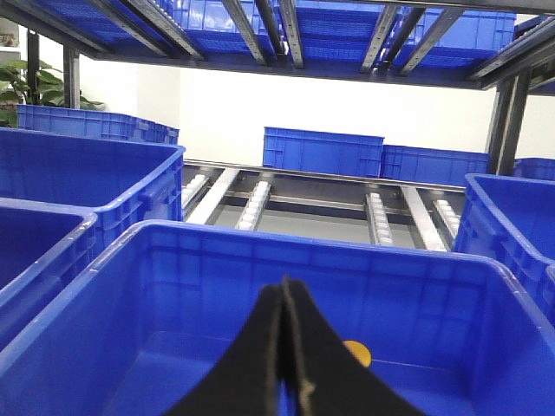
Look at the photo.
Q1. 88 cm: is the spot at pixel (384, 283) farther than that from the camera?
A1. No

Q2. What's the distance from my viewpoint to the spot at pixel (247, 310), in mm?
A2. About 534 mm

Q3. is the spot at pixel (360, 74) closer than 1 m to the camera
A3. No

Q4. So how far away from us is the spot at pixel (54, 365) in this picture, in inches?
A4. About 13.8 in

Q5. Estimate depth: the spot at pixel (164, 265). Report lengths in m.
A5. About 0.525 m

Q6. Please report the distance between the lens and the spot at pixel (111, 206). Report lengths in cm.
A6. About 54.4 cm

